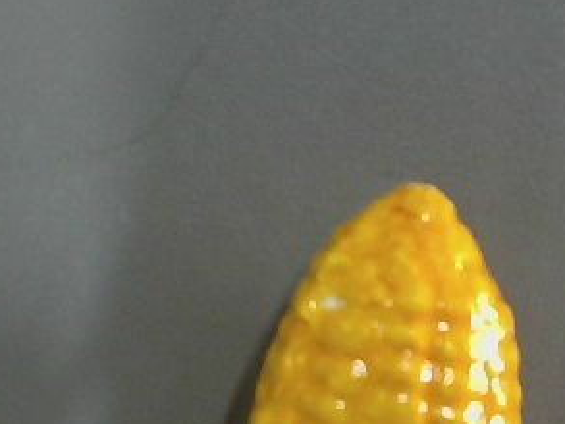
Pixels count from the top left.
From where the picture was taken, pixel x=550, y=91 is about 15.1 centimeters away.
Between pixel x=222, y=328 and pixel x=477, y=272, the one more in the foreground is pixel x=477, y=272.
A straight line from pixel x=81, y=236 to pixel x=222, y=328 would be 2.8 centimeters long.
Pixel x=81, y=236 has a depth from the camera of 14.8 centimeters.
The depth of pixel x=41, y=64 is 14.5 centimeters.
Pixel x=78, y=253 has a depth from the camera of 14.9 centimeters.
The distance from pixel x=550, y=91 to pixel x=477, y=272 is 4.1 centimeters.
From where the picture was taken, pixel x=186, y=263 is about 15.0 centimeters away.
